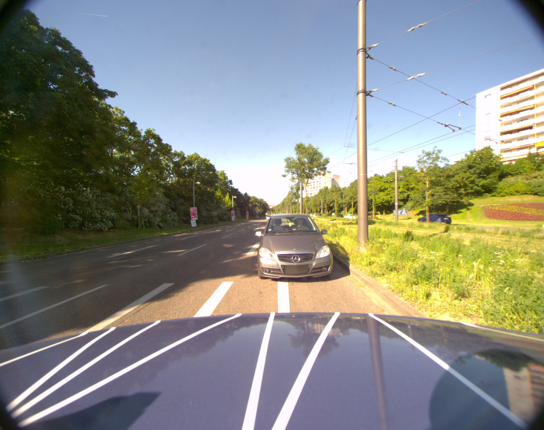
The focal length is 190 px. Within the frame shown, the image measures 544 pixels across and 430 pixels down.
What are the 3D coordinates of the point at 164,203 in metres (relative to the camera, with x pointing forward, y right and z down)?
(25.79, -14.64, -1.83)

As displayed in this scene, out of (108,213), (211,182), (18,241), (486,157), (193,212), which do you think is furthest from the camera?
(486,157)

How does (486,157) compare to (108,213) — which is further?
(486,157)

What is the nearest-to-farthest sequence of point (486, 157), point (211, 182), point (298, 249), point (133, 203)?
point (298, 249) → point (133, 203) → point (211, 182) → point (486, 157)

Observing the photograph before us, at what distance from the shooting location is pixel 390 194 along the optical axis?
4705 cm

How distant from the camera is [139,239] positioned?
560 inches

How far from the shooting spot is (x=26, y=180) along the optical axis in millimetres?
11959

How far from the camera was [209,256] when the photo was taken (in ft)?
27.5

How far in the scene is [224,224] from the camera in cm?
3475

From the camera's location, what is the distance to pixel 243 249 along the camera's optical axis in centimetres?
970

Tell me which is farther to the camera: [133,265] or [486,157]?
[486,157]

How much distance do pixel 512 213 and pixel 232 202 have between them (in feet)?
171

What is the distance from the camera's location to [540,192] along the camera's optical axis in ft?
101

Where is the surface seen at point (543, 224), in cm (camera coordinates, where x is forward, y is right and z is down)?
(2272, 3216, 87)

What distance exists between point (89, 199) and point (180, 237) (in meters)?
7.24

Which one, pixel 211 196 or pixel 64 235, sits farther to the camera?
pixel 211 196

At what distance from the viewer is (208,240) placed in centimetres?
1388

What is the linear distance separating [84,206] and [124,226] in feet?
11.1

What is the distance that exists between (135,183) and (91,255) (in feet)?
38.3

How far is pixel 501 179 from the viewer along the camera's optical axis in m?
36.1

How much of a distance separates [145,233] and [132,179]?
22.9 ft

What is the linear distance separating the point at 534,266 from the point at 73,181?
24.6 metres

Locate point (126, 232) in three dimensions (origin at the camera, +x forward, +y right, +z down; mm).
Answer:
(16915, -12963, 1338)
